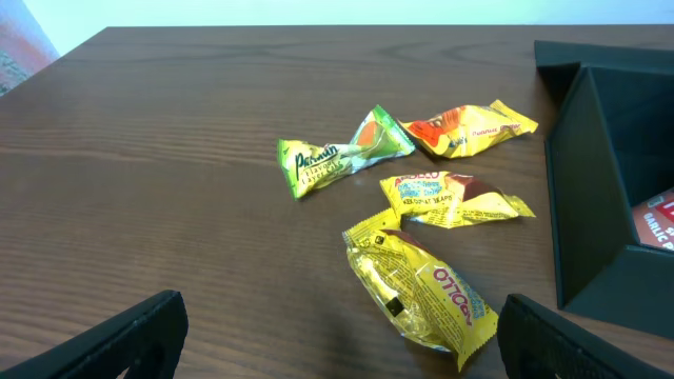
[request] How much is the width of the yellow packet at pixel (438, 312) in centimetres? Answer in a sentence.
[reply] A grasp on the yellow packet at pixel (438, 312) requires a jaw opening of about 5.0 cm.
